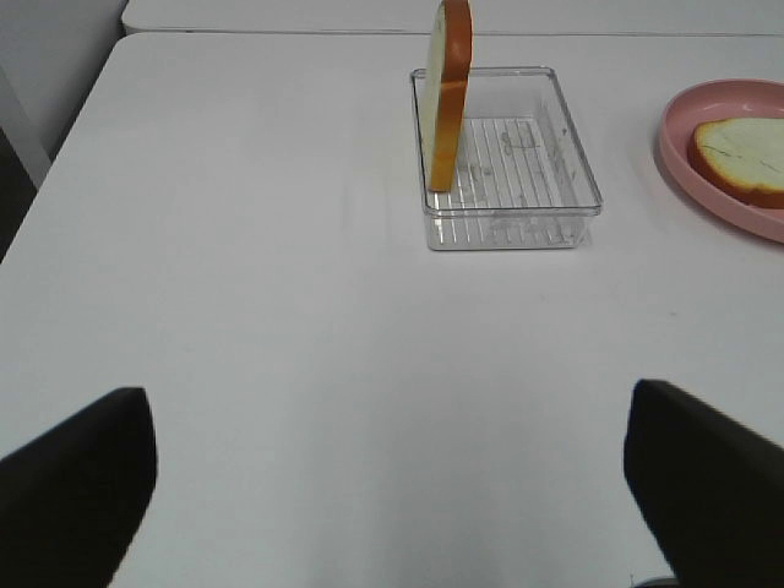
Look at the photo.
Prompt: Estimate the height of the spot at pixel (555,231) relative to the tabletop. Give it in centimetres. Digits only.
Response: 1.9

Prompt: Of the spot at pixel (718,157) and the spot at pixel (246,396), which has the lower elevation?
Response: spot at pixel (246,396)

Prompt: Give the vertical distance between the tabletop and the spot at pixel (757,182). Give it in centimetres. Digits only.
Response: 2.3

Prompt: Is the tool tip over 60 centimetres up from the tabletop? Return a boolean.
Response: False.

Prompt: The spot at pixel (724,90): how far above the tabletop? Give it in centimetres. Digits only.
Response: 2.2

